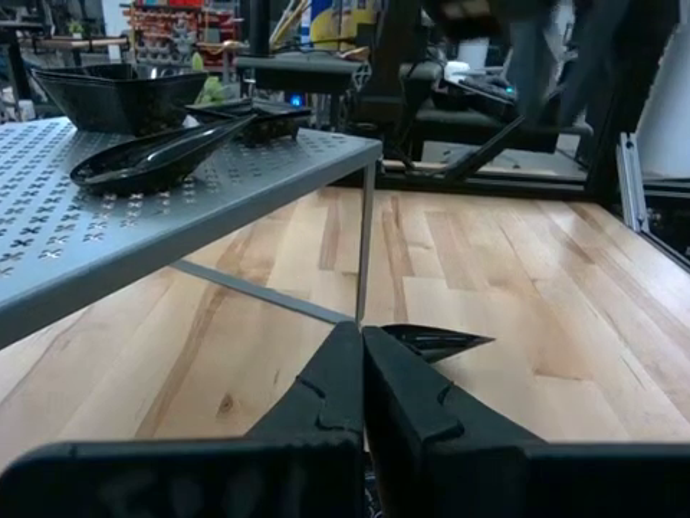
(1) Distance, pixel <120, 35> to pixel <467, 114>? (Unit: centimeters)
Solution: Somewhere around 372.9 cm.
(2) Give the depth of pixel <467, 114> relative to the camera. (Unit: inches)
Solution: Approximately 37.6 in.
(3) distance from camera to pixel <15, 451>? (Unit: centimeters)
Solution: Around 26.5 cm.
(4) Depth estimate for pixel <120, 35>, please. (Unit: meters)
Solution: Estimated at 3.664 m.
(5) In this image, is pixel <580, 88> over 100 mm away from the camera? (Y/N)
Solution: Y
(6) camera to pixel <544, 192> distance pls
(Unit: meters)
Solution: Pixel <544, 192> sits about 0.717 m away.
